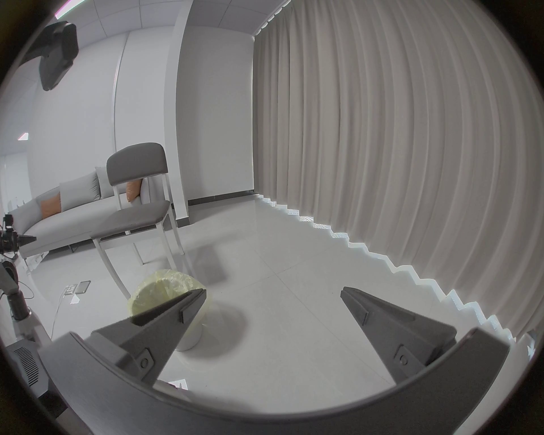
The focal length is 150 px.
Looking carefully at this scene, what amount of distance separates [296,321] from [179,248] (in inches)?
36.15

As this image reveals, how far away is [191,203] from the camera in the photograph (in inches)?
80.88

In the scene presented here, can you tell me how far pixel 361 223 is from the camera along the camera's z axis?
1.000 meters

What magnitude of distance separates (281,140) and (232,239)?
123.9 cm

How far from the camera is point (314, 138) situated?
4.079 ft

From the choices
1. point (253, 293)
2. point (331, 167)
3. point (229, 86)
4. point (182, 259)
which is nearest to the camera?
point (253, 293)

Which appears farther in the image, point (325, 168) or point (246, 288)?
point (325, 168)

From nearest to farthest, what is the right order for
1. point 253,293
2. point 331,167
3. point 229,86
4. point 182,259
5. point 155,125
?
point 253,293
point 182,259
point 331,167
point 155,125
point 229,86

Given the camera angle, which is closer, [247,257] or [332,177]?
[247,257]

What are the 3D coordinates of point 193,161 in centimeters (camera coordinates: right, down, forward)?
(-110.6, -80.0, 187.9)

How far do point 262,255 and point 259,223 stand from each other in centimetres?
51.5

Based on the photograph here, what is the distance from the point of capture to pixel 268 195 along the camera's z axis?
214.2 centimetres

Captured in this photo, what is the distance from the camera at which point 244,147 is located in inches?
86.41

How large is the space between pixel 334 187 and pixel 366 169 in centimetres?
37.3

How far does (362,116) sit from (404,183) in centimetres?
55.6

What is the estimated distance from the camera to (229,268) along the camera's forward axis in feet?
2.887

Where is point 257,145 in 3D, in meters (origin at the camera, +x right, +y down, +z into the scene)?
(-0.222, -1.125, 2.152)

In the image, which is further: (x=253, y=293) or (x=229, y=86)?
(x=229, y=86)

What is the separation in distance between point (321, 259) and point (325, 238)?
0.304 meters

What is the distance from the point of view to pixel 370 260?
2.940ft

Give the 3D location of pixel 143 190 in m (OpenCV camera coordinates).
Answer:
(-1.177, -0.253, 1.082)

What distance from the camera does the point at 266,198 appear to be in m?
2.208

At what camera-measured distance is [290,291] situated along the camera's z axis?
717 mm
